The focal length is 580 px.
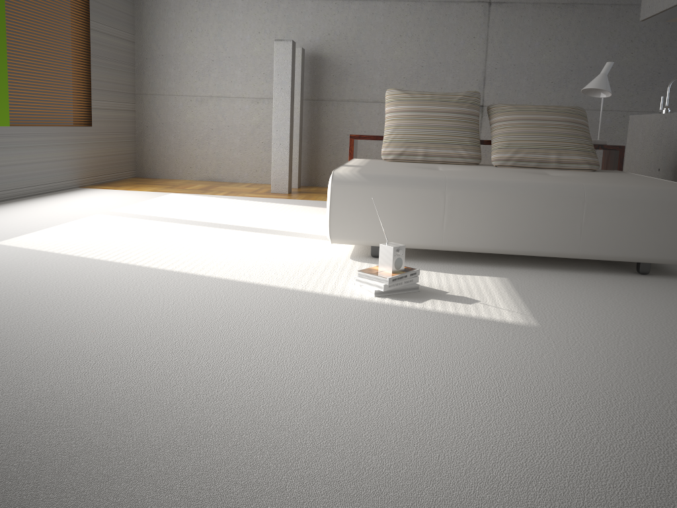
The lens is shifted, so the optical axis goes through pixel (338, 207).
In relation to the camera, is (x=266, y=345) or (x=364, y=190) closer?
(x=266, y=345)

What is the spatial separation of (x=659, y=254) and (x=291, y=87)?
4.22m

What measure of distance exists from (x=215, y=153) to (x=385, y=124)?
3429mm

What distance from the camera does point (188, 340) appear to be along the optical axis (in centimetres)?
211

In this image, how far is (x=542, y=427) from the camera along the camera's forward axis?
1588 mm

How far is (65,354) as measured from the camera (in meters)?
1.95

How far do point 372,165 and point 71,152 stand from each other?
3729 mm

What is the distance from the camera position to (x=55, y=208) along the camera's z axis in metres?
4.93

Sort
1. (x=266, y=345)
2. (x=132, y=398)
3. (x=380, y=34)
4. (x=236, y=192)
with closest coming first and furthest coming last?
(x=132, y=398)
(x=266, y=345)
(x=236, y=192)
(x=380, y=34)

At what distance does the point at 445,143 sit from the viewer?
4.59m

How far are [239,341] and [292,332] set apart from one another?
216 mm

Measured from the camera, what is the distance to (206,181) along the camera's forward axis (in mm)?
7583

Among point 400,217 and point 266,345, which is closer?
point 266,345

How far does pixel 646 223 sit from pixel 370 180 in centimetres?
156

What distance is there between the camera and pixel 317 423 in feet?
5.13

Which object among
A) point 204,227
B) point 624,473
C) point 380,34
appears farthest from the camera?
point 380,34

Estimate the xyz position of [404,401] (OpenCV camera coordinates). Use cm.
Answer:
(19, 57, 171)

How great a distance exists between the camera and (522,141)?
4.48m

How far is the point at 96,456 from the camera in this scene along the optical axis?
54.1 inches

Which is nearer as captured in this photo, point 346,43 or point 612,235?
point 612,235

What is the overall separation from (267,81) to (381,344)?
18.9 feet

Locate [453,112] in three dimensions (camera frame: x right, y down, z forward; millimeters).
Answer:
(927, -758, 4694)

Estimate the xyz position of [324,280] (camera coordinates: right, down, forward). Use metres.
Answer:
(-0.07, 0.37, 3.00)
